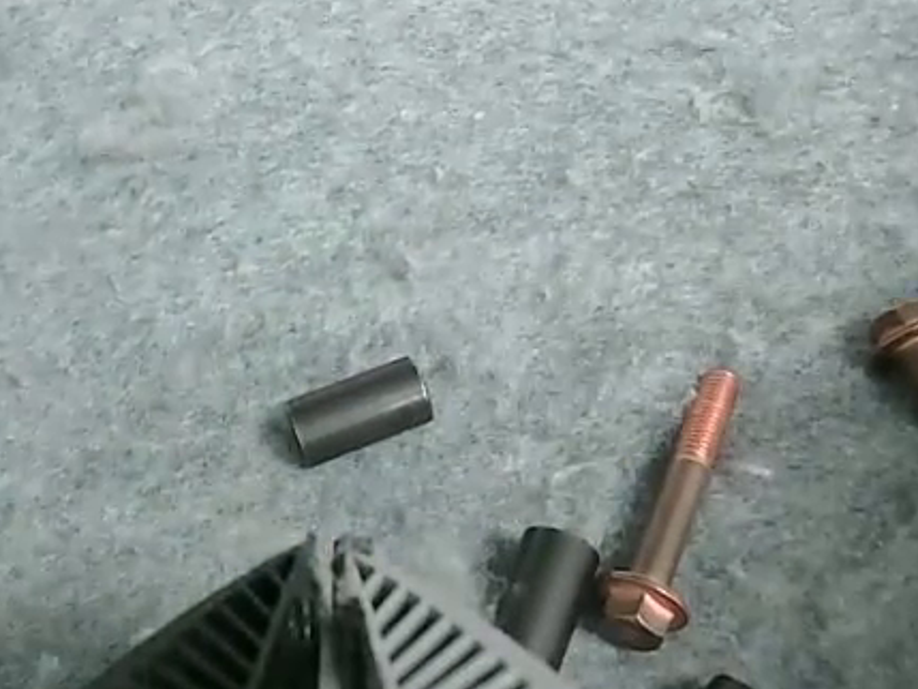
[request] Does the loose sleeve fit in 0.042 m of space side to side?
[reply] Yes
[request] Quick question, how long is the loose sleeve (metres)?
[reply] 0.034 m
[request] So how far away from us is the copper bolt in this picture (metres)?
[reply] 0.217 m
